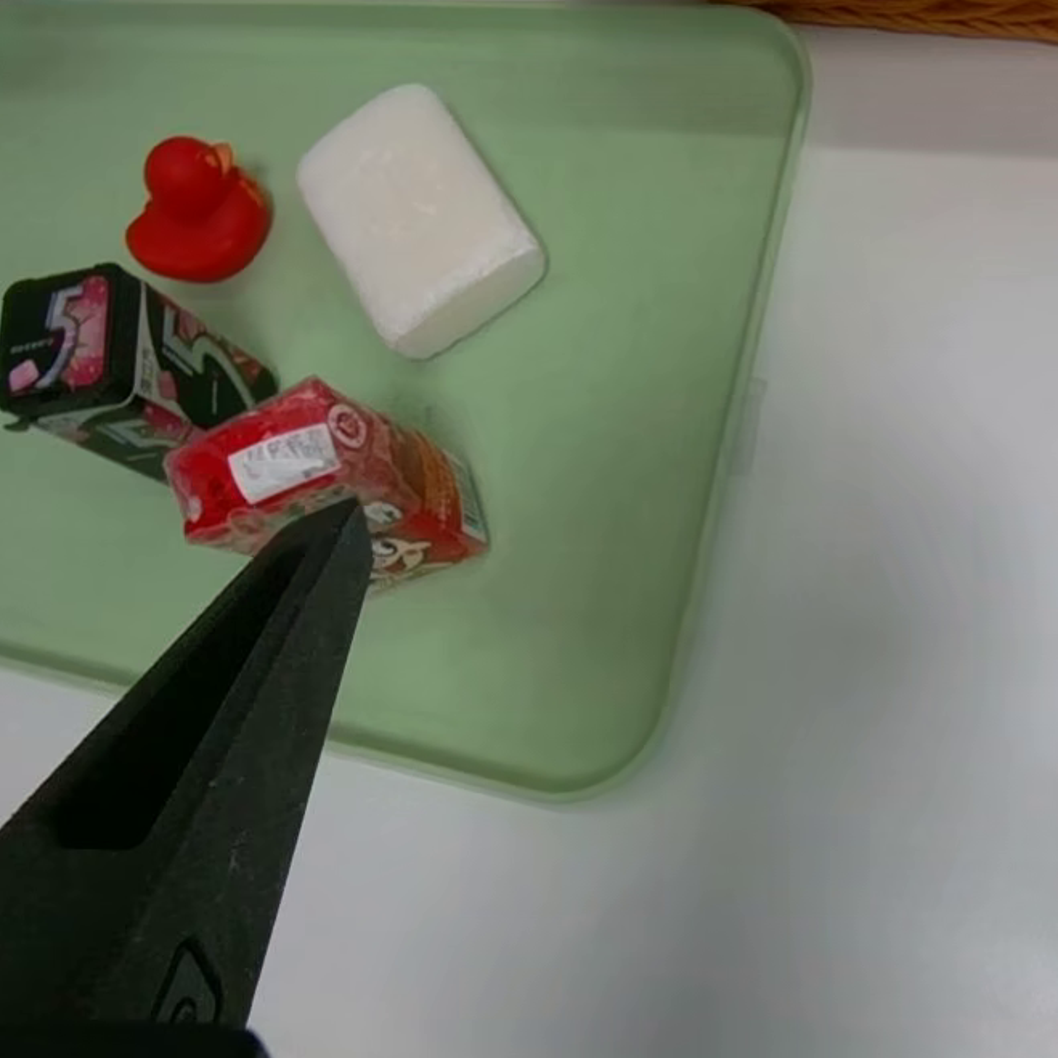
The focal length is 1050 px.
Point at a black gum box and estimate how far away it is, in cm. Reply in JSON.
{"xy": [119, 374], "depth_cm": 29.2}
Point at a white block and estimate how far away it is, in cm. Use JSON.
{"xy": [432, 243], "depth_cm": 33.7}
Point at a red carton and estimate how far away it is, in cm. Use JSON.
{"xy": [304, 451], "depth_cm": 25.1}
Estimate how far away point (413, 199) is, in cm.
34.3
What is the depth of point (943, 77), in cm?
34.2
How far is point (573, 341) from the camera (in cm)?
34.8
